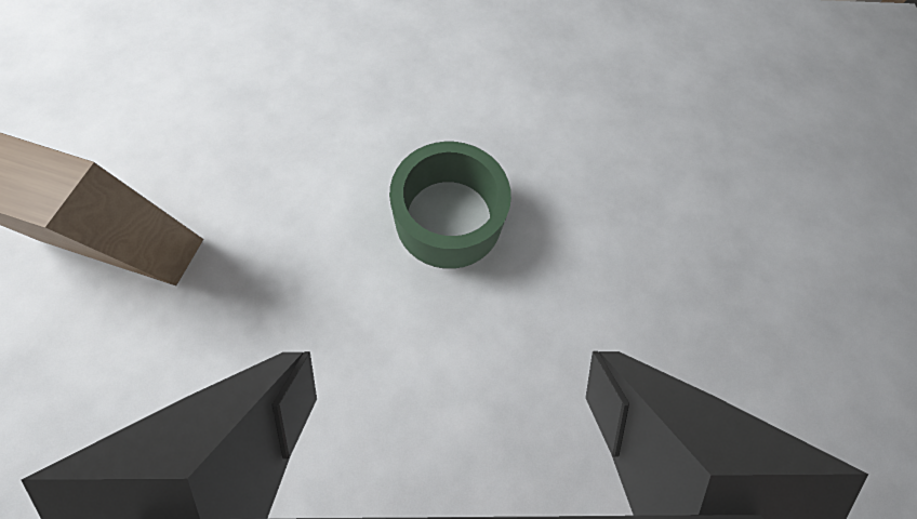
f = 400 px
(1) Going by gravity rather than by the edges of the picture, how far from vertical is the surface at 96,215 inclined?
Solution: 0°
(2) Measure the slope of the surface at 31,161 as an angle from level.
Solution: 0°
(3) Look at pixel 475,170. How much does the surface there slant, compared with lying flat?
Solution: 90°
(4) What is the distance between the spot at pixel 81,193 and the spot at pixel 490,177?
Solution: 0.268 metres
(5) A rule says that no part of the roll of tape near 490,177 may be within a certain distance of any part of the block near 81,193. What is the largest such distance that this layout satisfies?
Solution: 0.165 metres
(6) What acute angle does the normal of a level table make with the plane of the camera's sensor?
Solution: 70°
